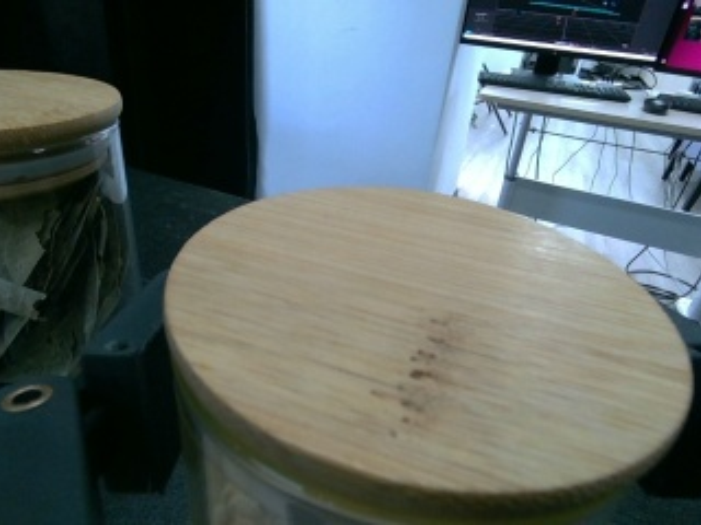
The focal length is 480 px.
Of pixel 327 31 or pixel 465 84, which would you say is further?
pixel 465 84

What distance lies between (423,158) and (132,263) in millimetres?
1677

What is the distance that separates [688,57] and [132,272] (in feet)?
5.922

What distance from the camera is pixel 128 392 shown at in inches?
2.86

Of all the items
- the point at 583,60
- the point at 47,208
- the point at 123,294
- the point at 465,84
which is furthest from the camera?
the point at 465,84

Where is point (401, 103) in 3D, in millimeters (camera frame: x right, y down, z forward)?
(180, -558, 1673)

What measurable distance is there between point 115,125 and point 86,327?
57 mm

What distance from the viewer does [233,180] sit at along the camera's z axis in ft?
5.640

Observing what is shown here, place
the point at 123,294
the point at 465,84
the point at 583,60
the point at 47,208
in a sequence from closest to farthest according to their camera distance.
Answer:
the point at 47,208 < the point at 123,294 < the point at 583,60 < the point at 465,84

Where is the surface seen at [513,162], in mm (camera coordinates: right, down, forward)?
(586, -358, 1720)

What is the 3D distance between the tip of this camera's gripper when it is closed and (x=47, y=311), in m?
0.088

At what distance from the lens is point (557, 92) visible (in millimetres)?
1428

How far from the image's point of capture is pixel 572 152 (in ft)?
6.493

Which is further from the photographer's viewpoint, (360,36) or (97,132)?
(360,36)

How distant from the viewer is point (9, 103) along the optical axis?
0.375ft

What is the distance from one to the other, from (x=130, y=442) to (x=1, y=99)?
97 mm

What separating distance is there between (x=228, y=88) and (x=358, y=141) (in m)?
0.499

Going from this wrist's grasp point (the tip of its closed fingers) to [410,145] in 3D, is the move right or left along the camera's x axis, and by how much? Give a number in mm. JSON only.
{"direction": "right", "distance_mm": 212}

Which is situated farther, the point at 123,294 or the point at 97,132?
the point at 123,294

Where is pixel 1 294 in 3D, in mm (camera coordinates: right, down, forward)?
(-88, 8, 118)

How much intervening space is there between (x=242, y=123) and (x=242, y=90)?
0.110m

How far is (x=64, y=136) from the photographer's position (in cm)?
10.9

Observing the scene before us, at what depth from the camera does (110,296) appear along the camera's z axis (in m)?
0.138

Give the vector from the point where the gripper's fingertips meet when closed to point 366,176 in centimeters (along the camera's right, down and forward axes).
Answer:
(5.7, -34.1, 173.2)

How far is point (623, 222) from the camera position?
1710 millimetres

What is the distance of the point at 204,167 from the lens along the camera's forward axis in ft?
5.427
